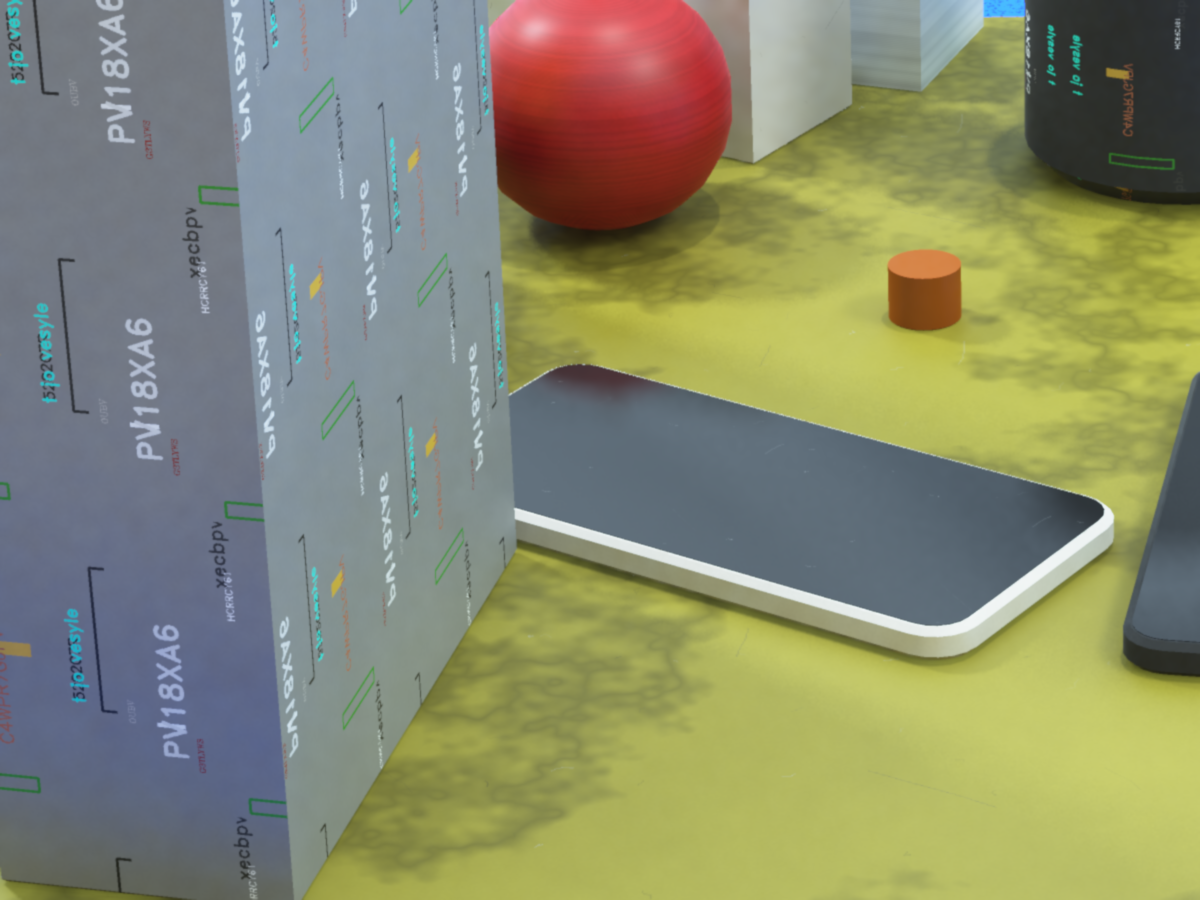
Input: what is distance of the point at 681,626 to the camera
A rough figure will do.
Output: 107 centimetres
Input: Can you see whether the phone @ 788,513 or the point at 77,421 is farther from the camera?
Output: the phone @ 788,513
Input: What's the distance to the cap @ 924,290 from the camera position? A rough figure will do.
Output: 120 centimetres
